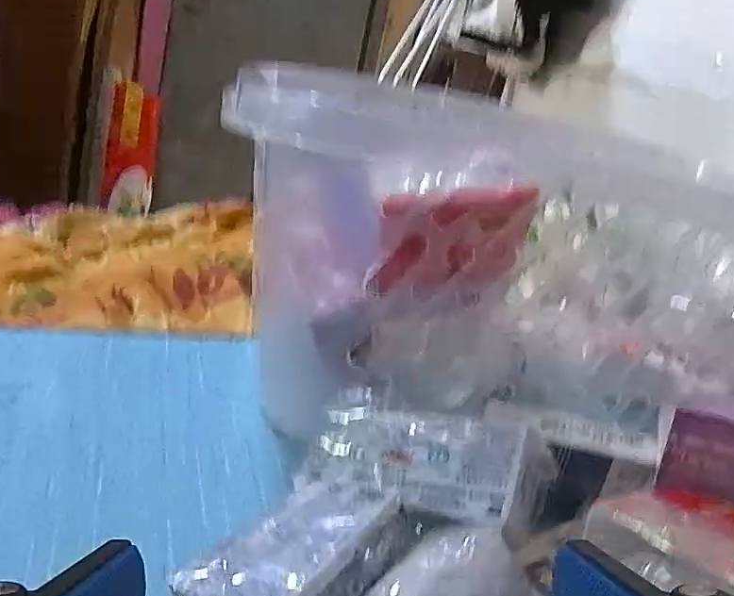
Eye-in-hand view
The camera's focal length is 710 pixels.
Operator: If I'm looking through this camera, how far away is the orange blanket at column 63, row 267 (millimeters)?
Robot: That's 1009 millimeters.
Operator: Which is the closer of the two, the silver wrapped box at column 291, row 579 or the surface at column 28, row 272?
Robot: The silver wrapped box at column 291, row 579, I think.
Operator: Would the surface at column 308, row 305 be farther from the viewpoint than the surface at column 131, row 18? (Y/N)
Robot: N.
